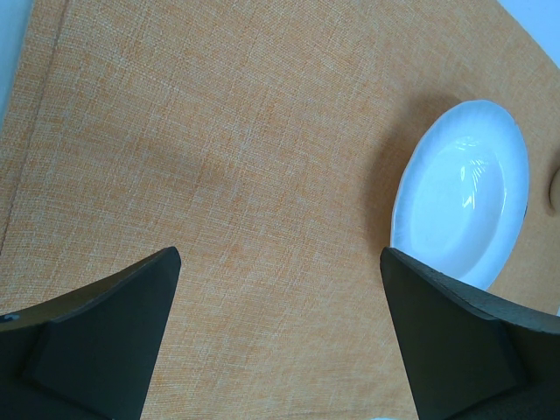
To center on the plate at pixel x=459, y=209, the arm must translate right.
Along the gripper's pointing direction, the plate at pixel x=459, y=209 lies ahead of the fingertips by 150 mm.
